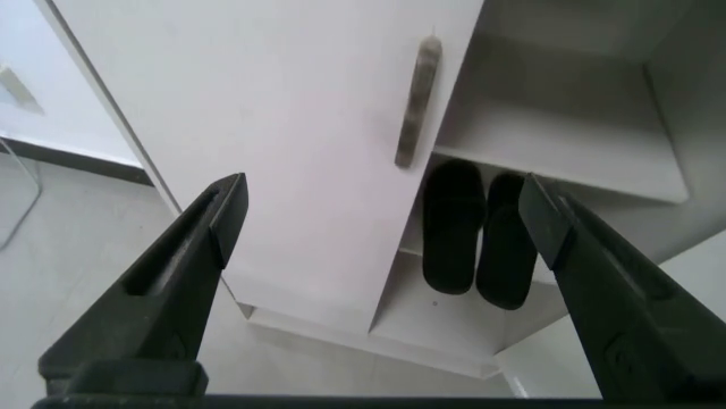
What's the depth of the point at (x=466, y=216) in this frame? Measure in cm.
47.7 cm
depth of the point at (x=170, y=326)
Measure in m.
0.076 m
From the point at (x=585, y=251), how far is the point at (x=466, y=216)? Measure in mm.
395 mm
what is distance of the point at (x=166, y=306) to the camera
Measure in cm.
7.3 cm
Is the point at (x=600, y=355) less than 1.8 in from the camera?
nope
